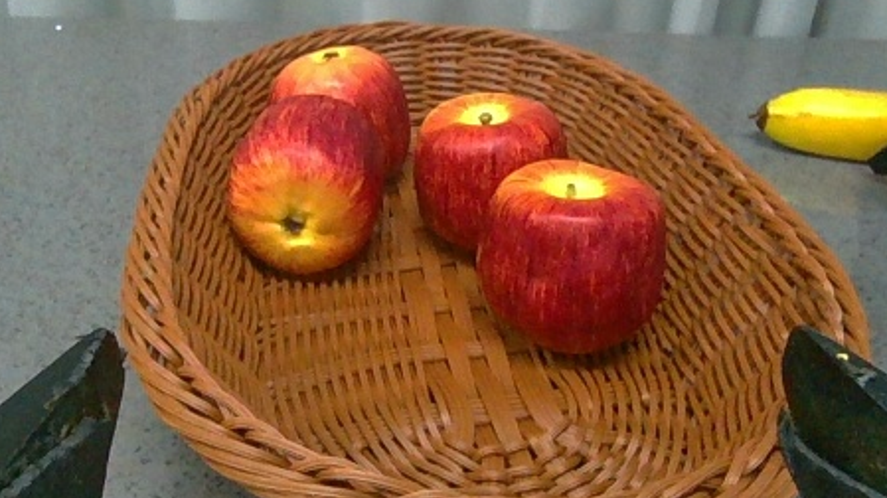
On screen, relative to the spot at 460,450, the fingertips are higher.
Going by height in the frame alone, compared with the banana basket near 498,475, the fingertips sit higher.
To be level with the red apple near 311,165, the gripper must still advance 19.4 centimeters.
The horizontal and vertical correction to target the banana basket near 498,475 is 3.3 centimeters right and 14.2 centimeters down.
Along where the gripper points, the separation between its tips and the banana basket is 9.4 centimeters.
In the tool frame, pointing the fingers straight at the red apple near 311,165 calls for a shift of 3.1 centimeters left and 8.2 centimeters down.
